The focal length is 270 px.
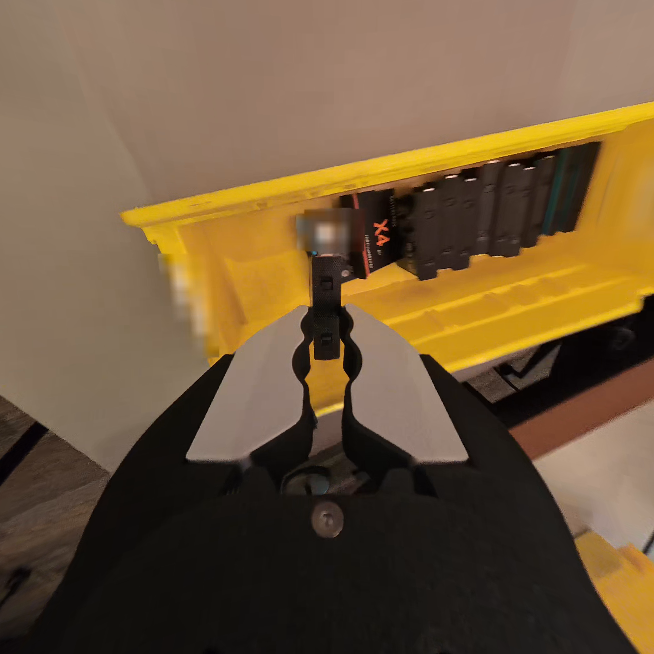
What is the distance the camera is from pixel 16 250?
163 mm

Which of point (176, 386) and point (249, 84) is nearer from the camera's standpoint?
point (249, 84)

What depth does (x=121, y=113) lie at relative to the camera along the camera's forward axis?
149mm

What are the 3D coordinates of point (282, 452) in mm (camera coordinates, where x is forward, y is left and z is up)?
(69, 11, -31)

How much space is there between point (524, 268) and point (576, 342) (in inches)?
8.04

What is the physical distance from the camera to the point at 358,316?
11.5cm

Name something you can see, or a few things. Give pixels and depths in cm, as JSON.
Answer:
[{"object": "yellow bin", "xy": [460, 318], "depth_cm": 17.9}, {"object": "slim black battery", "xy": [326, 304], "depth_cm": 13.9}]

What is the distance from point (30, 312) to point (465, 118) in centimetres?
32.0

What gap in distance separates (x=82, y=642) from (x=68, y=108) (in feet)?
0.70

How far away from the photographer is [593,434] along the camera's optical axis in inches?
9.32

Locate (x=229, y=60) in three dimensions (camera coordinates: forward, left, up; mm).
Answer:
(150, 53, 146)

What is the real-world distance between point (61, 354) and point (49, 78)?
0.533 feet

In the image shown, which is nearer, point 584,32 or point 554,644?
point 554,644

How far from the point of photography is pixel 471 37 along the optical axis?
17.2 cm

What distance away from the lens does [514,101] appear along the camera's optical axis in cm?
19.5

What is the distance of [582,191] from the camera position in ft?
0.62

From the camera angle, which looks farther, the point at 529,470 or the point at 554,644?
the point at 529,470

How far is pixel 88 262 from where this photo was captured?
175 mm
